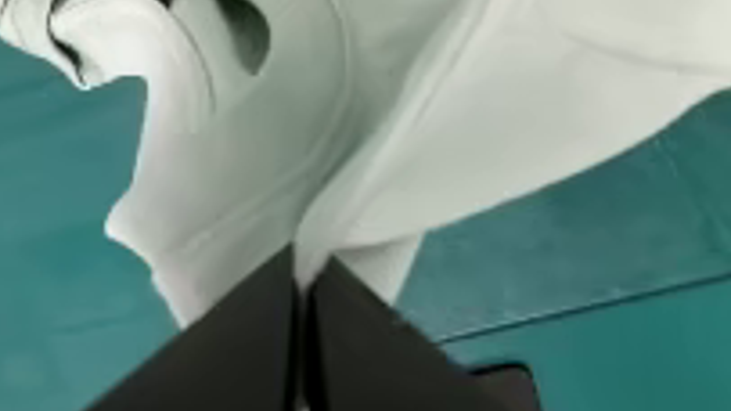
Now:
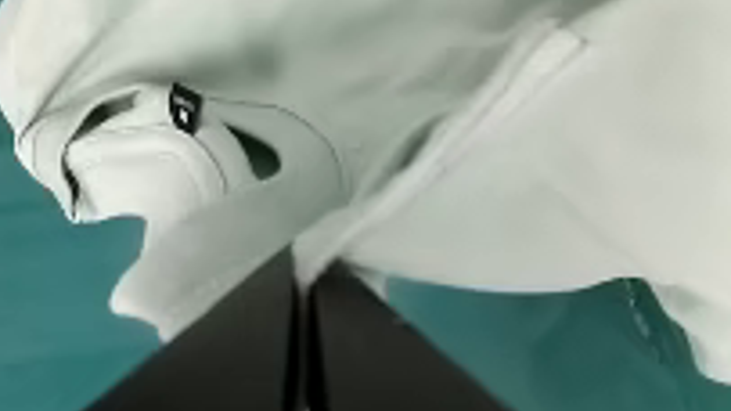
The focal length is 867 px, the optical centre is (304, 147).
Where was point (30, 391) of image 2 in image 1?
[18, 264]
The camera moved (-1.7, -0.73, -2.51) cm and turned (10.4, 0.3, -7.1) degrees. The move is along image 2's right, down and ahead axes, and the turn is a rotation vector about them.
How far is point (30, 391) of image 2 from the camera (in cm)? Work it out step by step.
Same point in image 1: (18, 264)
Lens distortion: small
With the camera's turn undone = (18, 264) rotated by (-10.4, -0.3, 7.1) degrees = (-21, 391)
Parallax in x = -21 - 30 = -51 px
Pixels from centre = -21 - 304 = -325 px
Depth = (focal length · move right - pixels from centre · move ahead) / parallax = (867 · (-1.7) - (-325) · (-2.51)) / (-51) = (-1473.9 - 815.75) / (-51) = -2289.65 / (-51) = 44.9 cm
